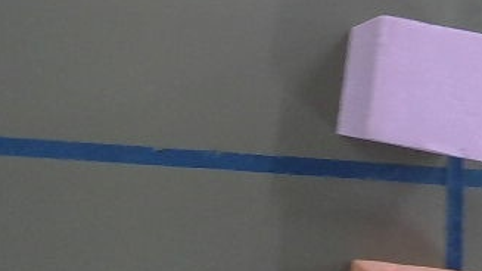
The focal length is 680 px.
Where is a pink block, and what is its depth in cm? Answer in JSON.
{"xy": [425, 84], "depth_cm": 32.2}
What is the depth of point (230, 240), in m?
0.365
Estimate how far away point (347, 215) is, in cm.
37.2
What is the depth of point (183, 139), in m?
0.368
